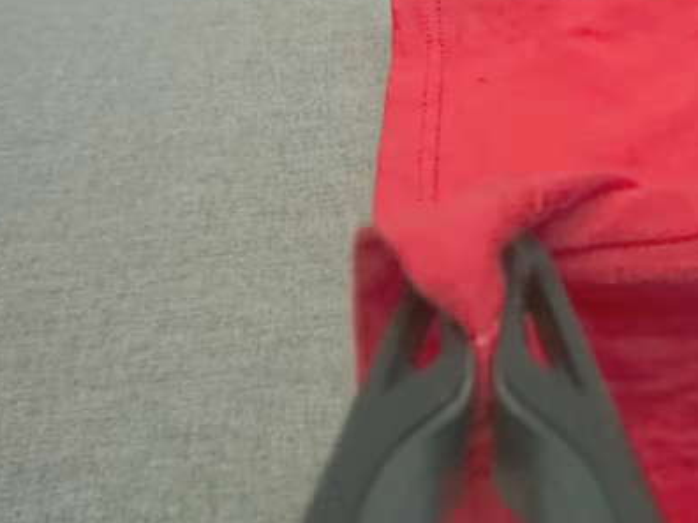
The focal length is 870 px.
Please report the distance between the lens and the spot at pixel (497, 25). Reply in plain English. Its depth is about 10.7 inches.
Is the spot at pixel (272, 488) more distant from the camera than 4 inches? Yes
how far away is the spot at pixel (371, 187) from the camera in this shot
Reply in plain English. It's roughly 9.1 inches from the lens.
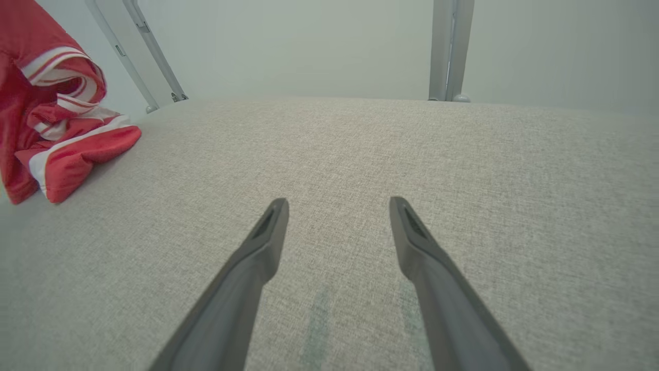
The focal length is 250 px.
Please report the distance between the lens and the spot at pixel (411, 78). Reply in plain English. Its depth is about 21.1 inches.
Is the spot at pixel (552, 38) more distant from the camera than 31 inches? No
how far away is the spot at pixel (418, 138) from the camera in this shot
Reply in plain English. It's roughly 9.0 inches from the lens.
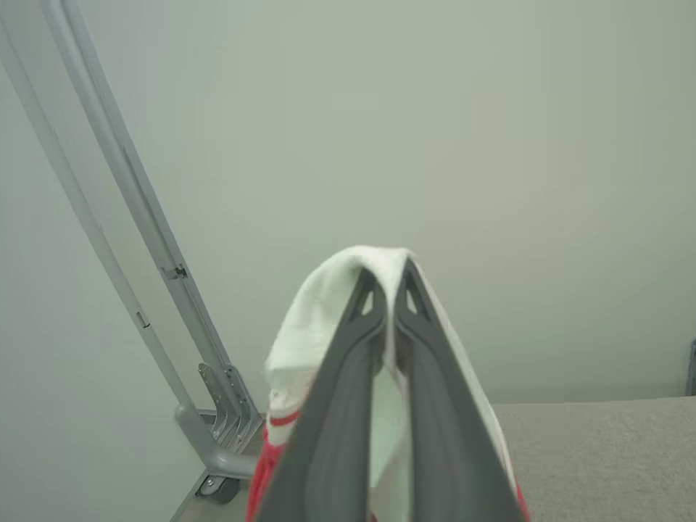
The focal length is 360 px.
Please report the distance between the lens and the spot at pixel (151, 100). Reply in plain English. Its depth is about 19.0 inches.
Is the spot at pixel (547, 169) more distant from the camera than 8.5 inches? Yes
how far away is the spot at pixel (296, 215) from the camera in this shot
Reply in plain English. It's roughly 19.9 inches from the lens.
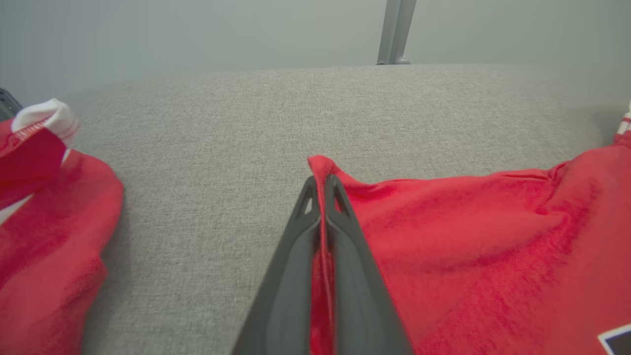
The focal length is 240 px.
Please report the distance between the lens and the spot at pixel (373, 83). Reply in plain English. Its depth is about 9.8 inches.
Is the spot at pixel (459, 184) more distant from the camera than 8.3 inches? No
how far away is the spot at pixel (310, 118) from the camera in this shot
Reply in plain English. It's roughly 8.1 inches from the lens.
